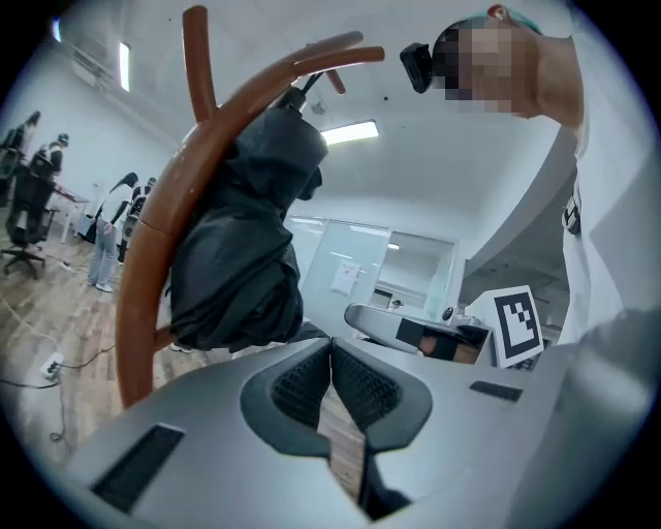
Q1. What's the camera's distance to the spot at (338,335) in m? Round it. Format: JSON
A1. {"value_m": 2.3}

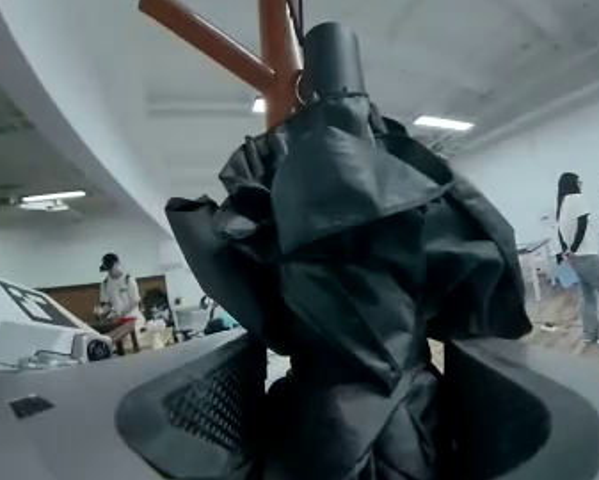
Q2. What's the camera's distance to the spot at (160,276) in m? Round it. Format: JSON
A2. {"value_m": 4.9}

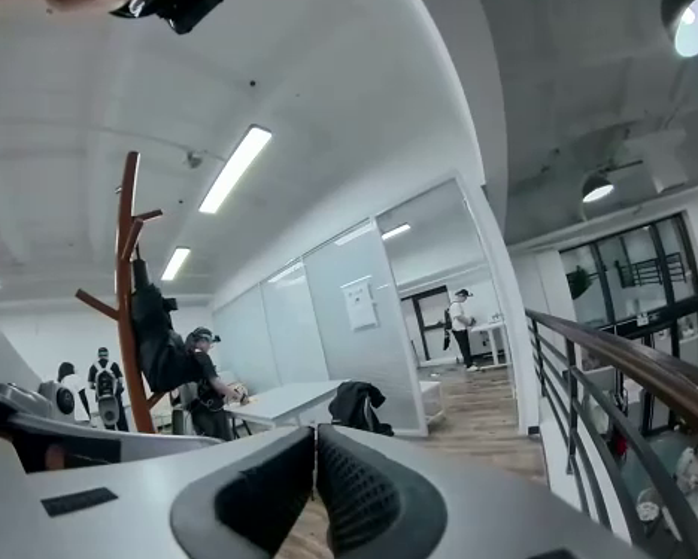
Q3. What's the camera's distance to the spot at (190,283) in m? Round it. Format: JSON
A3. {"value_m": 4.9}

